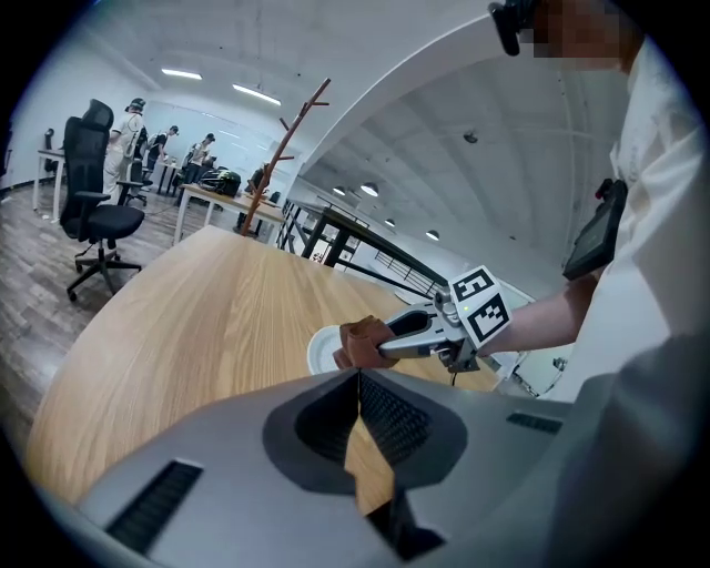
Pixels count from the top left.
From the camera, how far is the plate @ <324, 352>?

0.286 metres

From the camera, how far is the cloth @ <361, 341>?

0.222 metres

From the camera, how far is the spot at pixel <372, 376>?

0.097 metres

From the camera, how far is the spot at pixel <385, 233>?

6.980 metres

From the camera, how far is the spot at pixel <324, 364>?

0.262 metres

